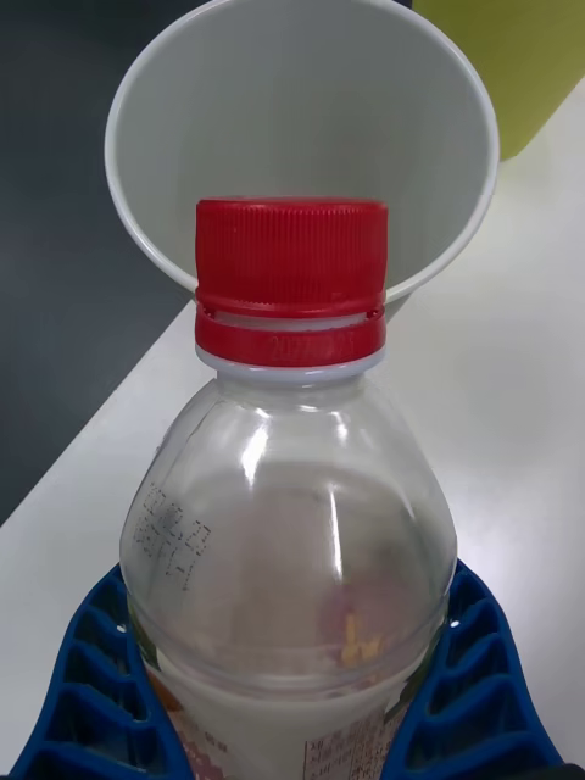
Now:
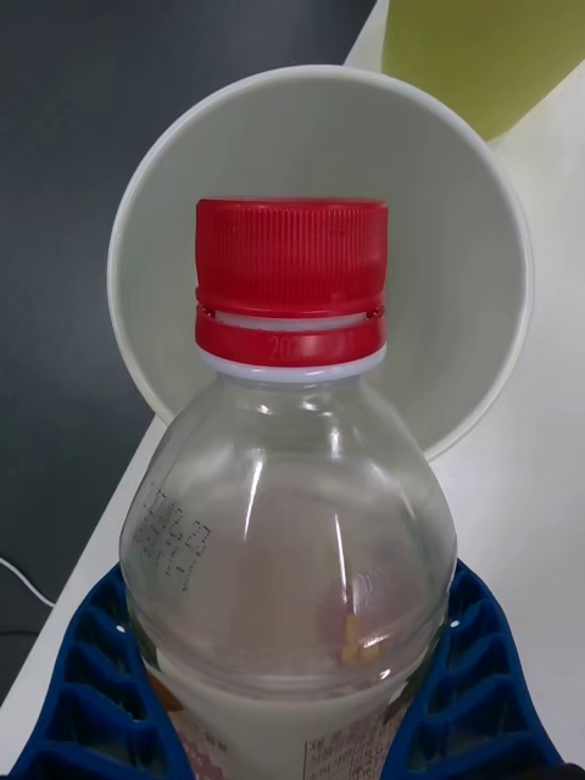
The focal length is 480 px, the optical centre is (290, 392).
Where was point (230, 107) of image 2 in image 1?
[244, 14]
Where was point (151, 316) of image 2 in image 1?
[143, 181]
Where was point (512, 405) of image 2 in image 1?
[501, 401]
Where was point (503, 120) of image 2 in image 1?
[504, 139]
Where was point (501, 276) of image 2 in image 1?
[472, 170]
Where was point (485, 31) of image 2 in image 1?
[482, 27]
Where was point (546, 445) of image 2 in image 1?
[535, 446]
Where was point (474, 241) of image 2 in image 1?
[452, 153]
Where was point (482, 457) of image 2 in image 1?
[466, 449]
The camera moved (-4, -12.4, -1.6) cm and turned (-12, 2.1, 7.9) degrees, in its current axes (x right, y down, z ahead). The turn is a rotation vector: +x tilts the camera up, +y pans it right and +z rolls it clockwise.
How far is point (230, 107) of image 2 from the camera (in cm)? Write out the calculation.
Match in image 1: (244, 14)
Lens distortion: small
Corrected for the turn = (244, 14) rotated by (12, -2.1, -7.9) degrees = (142, -173)
Parallax in y = -173 - 107 = -280 px
Pixels from centre = -173 - 392 = -565 px
Depth = (focal length * move down - pixels from centre * move ahead) / parallax = (480 * (-12.4) - (-565) * (-1.6)) / (-280) = (-5952 - 904) / (-280) = -6856 / (-280) = 24.5 cm
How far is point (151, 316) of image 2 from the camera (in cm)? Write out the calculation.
Match in image 1: (143, 181)
Lens distortion: small
Corrected for the turn = (143, 181) rotated by (12, -2.1, -7.9) degrees = (65, 71)
Parallax in y = 71 - 316 = -245 px
Pixels from centre = 71 - 392 = -321 px
Depth = (focal length * move down - pixels from centre * move ahead) / parallax = (480 * (-12.4) - (-321) * (-1.6)) / (-245) = (-5952 - 513.6) / (-245) = -6465.6 / (-245) = 26.4 cm
